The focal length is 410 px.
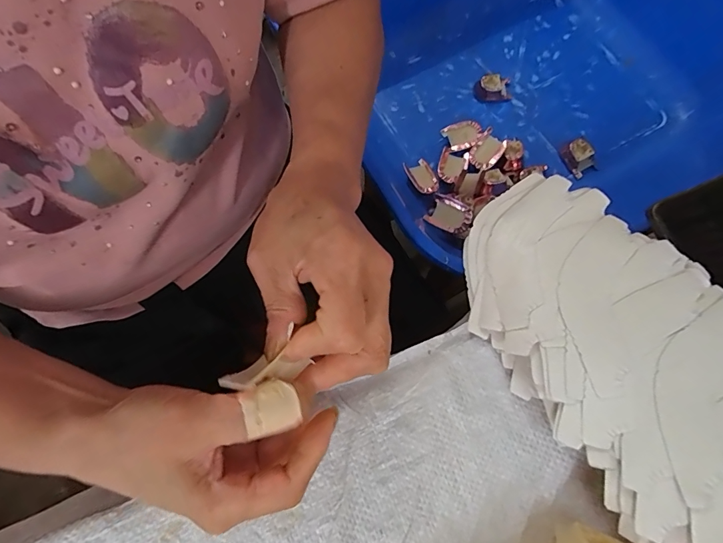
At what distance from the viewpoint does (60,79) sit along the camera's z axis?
0.19 m

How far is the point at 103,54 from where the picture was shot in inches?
7.38

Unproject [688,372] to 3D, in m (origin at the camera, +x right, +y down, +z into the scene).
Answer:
(0.184, 0.057, 0.226)

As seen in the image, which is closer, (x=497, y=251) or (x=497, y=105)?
(x=497, y=251)

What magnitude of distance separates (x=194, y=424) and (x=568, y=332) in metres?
0.21

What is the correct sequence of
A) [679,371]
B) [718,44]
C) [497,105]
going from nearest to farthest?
[679,371] < [497,105] < [718,44]

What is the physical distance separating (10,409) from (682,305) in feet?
1.19

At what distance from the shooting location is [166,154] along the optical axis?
0.23 metres

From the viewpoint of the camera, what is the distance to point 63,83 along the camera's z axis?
0.19 metres

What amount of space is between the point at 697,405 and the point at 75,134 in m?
0.36

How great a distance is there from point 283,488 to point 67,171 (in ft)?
0.62

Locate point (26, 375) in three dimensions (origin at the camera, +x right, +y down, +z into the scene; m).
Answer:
(-0.179, 0.056, 0.220)

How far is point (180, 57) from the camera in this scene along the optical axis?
19.9 centimetres

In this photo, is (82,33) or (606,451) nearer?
(82,33)

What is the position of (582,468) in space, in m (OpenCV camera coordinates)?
(0.136, 0.121, 0.249)

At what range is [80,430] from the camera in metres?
0.19

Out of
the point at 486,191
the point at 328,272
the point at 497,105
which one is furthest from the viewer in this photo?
the point at 497,105

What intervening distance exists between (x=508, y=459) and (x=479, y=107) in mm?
527

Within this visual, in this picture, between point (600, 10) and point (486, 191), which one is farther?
point (600, 10)

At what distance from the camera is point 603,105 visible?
605 millimetres

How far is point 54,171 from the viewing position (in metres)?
0.20

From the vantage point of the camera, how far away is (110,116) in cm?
20.3
